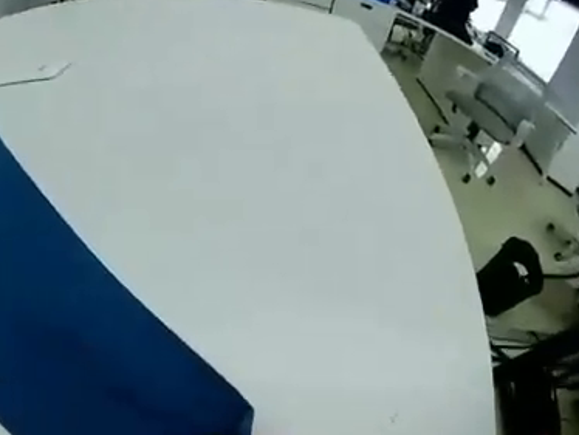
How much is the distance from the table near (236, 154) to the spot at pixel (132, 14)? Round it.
about 52 centimetres
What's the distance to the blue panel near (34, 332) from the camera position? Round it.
about 11 centimetres
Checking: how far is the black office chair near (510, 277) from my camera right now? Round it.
about 114 centimetres
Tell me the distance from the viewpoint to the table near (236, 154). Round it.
about 24 centimetres
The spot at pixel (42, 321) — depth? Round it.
about 11 centimetres
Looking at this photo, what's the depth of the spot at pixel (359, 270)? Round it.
about 20 centimetres
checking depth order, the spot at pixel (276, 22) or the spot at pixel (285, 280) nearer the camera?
the spot at pixel (285, 280)
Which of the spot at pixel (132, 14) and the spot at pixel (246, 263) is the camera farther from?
the spot at pixel (132, 14)
